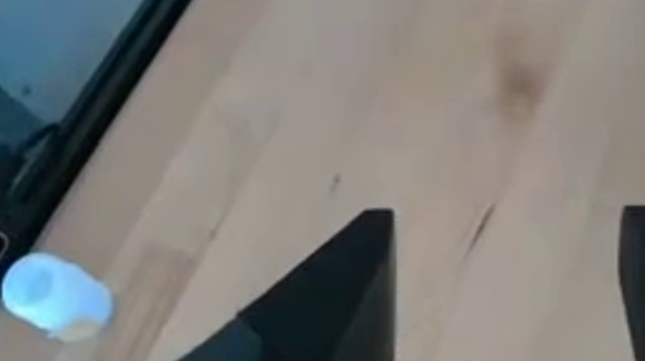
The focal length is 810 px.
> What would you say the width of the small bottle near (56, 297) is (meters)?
approx. 0.033 meters
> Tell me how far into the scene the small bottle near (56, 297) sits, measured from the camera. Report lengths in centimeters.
approx. 40.0 centimeters
